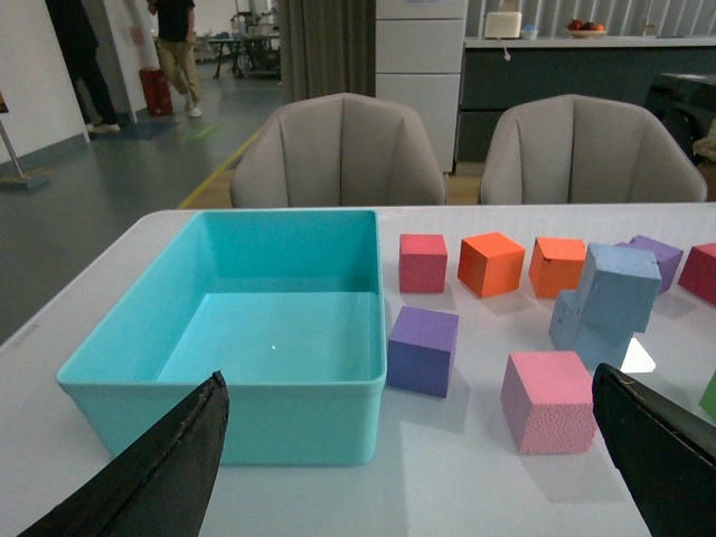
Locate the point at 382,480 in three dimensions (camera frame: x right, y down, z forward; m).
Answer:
(0.020, 0.166, 0.361)

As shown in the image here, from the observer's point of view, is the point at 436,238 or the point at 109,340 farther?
the point at 436,238

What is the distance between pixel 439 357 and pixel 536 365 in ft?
0.271

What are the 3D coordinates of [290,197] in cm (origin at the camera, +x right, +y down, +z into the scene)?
(-16.0, -18.5, 106.5)

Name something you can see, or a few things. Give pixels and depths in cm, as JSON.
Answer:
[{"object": "pink cube", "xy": [546, 399], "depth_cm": 34.5}, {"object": "teal bin", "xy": [297, 425], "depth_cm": 33.4}, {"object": "purple cube", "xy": [422, 350], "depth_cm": 40.7}]

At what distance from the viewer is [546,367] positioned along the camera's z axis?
37.7 cm

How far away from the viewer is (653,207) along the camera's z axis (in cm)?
85.2

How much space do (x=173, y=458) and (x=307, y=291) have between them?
0.531 m

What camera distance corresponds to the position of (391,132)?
39.44 inches

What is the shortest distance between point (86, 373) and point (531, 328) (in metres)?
0.459

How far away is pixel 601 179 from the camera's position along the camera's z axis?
40.45 inches

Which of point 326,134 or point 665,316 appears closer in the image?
point 665,316

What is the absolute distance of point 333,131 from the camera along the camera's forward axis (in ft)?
3.412

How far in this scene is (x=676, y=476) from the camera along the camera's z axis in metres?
0.077

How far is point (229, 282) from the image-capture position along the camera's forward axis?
623 millimetres

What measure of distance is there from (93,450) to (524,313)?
48.5 centimetres

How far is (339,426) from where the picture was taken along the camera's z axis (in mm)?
335

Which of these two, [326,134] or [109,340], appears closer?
[109,340]
